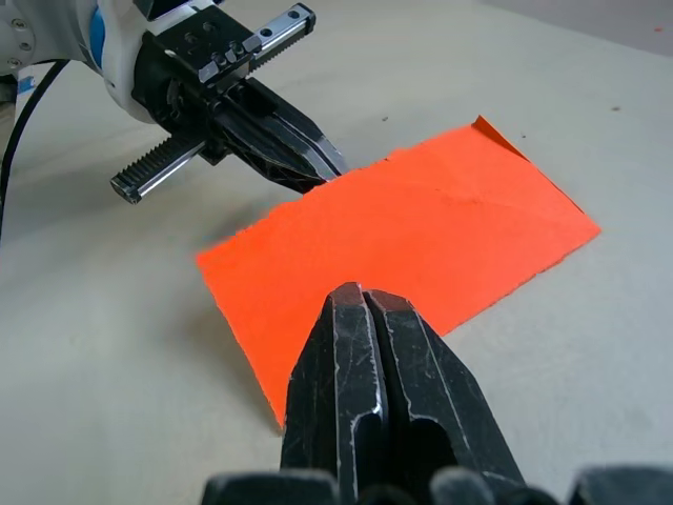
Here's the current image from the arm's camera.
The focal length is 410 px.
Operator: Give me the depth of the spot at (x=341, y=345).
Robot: 6.8 cm
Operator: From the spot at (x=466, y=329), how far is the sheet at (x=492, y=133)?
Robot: 10.2 cm
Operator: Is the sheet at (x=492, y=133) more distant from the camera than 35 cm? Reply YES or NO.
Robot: NO
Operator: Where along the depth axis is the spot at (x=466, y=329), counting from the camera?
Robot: 14.7 cm
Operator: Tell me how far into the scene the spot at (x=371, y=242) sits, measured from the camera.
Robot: 15.4 cm
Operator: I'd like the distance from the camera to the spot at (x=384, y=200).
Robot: 16.7 cm
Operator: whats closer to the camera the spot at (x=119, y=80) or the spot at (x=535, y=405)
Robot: the spot at (x=535, y=405)
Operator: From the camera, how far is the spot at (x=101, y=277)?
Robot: 20.4 cm
